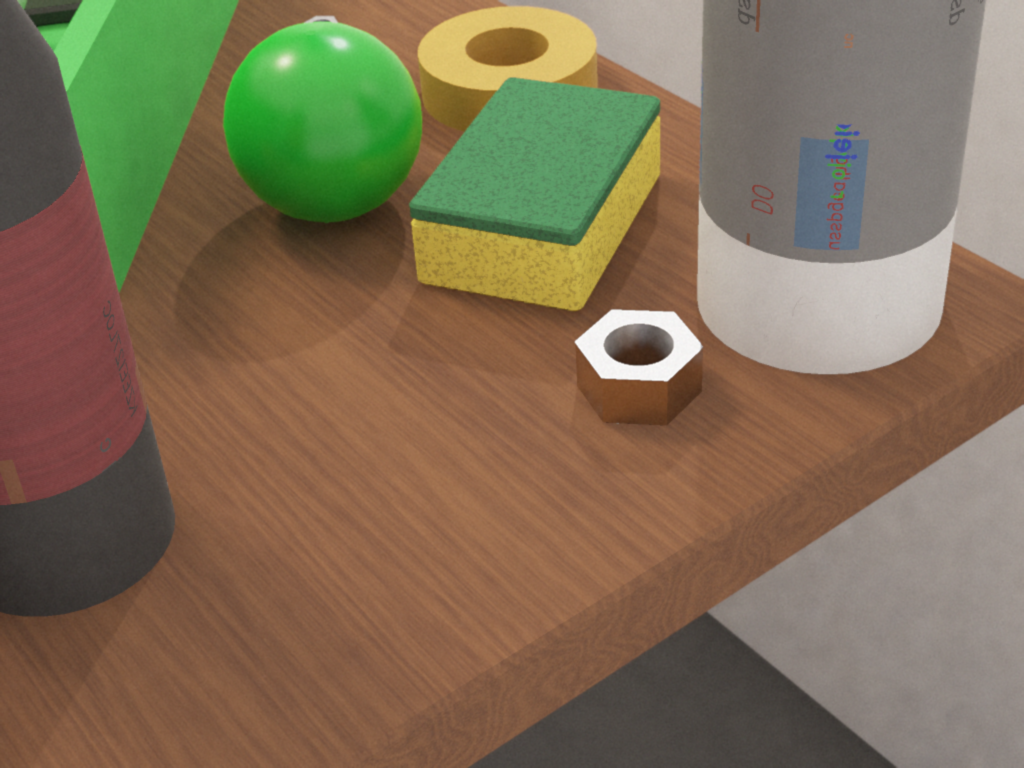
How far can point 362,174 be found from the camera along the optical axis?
522mm

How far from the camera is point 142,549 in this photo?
423mm

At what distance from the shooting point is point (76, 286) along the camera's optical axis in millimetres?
372

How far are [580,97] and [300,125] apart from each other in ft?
0.330

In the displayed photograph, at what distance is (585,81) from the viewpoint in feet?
1.969

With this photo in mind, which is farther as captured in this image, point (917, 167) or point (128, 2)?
point (128, 2)

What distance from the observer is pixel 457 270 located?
51.3cm

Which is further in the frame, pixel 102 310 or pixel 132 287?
pixel 132 287

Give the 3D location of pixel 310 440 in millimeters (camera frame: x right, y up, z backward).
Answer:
(-59, -16, -467)

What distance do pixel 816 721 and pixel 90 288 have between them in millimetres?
1131

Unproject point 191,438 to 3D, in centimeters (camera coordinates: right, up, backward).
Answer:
(-9.4, -1.6, -47.1)

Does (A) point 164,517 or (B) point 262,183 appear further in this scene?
(B) point 262,183

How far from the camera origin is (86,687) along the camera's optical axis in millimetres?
398

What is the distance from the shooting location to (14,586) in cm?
41.1

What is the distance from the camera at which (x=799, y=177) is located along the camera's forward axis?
17.23 inches

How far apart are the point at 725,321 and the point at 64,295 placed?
20.4 centimetres

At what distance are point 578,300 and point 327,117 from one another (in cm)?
9.9
